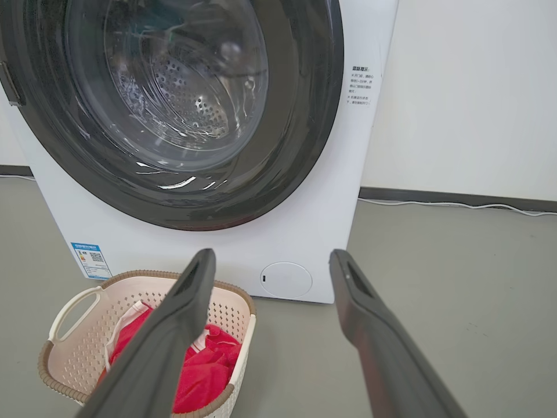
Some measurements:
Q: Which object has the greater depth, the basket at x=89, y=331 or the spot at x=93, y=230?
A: the spot at x=93, y=230
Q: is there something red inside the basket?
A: Yes, there's red fabric in the basket.
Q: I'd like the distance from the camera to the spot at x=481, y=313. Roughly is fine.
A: ~561mm
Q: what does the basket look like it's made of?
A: Plastic
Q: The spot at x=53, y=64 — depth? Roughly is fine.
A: ~399mm
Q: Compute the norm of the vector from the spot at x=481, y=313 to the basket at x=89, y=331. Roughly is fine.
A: ~720mm
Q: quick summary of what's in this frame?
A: A gripper is pointed at a front-loading washing machine with a laundry basket on the floor in front of it.
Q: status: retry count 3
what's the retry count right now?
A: The retry count is 3.
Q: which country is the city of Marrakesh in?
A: Morocco
